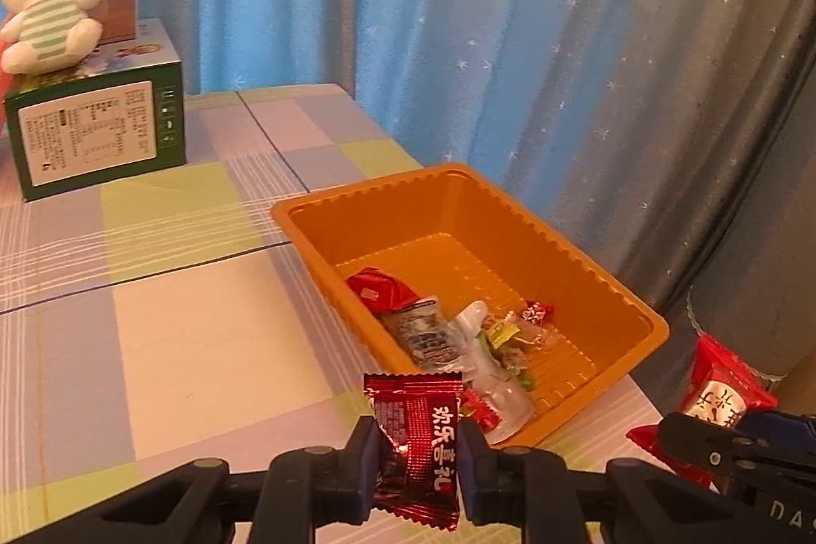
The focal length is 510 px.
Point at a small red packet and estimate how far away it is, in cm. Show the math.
Location: (416, 410)
Edge pixels: (413, 375), (413, 520)
Span in pixels = 520 - 375 = 145 px
Real span ≈ 4.6 cm
Depth = focal length · real span / span in pixels = 510 · 4.6 / 145 = 16.2 cm
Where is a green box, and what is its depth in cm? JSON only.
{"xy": [103, 119], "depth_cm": 43.6}
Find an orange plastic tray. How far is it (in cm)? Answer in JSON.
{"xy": [439, 229], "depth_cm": 51.6}
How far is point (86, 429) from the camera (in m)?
0.29
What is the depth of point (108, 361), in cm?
33.0
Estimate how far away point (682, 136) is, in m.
0.96
